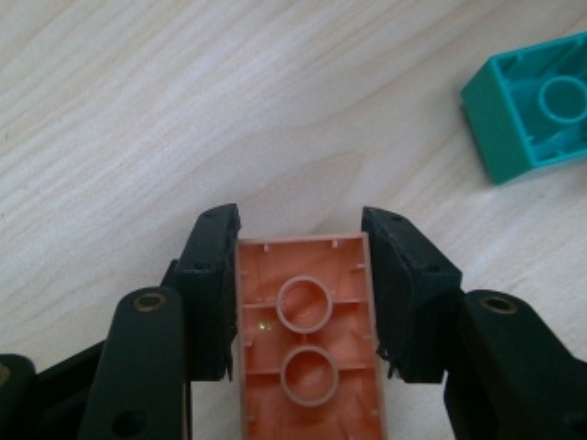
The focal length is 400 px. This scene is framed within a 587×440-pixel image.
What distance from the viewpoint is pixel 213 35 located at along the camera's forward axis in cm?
13.3

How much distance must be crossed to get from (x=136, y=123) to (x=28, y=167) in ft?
0.125

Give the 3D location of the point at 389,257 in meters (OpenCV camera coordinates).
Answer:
(0.020, 0.008, 0.084)

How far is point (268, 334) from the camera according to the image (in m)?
0.089

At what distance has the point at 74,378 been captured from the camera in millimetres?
63

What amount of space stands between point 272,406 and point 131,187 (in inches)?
3.08

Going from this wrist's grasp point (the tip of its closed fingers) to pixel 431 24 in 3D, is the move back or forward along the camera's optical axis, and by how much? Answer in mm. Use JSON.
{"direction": "forward", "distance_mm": 21}

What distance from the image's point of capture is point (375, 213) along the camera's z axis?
95mm

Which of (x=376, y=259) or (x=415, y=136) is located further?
(x=415, y=136)

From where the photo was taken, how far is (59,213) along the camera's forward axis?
12.1 cm

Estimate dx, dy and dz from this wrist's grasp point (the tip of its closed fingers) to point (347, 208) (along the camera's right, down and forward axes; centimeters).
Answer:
(1.5, -1.1, 0.9)

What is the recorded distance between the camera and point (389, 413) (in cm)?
11.3

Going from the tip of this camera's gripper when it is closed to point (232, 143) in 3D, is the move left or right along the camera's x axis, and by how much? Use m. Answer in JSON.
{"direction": "left", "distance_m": 0.021}

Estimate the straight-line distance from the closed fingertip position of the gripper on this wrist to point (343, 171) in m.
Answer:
0.029

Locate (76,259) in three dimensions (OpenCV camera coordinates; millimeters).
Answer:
(-67, 12, 119)

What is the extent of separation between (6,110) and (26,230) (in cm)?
4.3

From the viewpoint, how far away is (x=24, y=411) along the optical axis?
52mm

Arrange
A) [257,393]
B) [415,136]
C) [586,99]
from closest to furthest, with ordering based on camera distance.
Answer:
[257,393] → [586,99] → [415,136]

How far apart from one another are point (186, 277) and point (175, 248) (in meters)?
0.049

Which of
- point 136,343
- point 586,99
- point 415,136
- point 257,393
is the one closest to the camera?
point 136,343

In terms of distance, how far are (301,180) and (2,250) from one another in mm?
97

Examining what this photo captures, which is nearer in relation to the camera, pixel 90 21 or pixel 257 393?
pixel 257 393

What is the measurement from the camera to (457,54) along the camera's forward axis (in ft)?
0.435

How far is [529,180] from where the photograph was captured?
125mm

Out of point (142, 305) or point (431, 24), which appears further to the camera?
point (431, 24)

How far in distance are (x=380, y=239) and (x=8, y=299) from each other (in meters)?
0.112

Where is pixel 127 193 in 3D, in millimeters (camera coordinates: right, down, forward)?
(-53, -8, 123)
